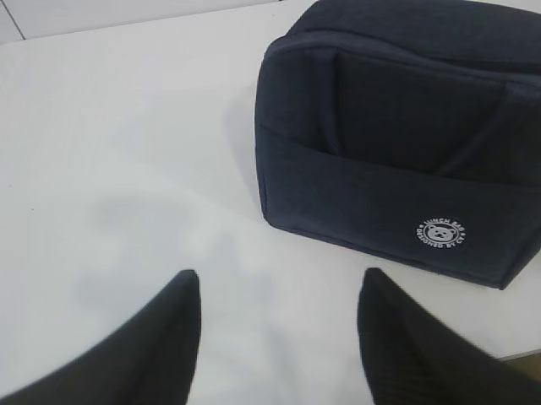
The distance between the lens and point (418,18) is 29.0 cm.
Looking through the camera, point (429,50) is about 28.3 cm away.
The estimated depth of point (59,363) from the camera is 34.5 cm.
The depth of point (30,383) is 33.7 cm.
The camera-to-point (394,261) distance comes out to 37.3 cm.
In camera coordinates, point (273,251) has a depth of 39.1 cm.
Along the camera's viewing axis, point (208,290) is 37.4 cm out.
